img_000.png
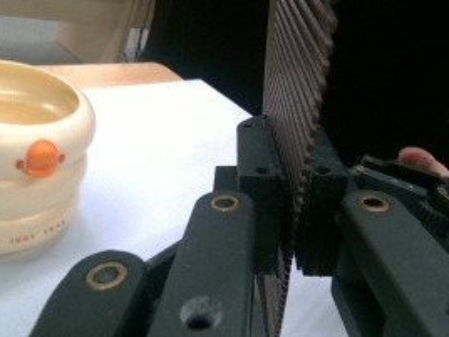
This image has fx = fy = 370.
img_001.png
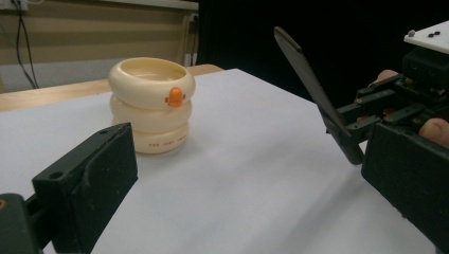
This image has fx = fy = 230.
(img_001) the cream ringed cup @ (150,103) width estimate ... 10 cm
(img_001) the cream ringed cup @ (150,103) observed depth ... 25 cm
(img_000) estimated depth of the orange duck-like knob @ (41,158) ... 20 cm
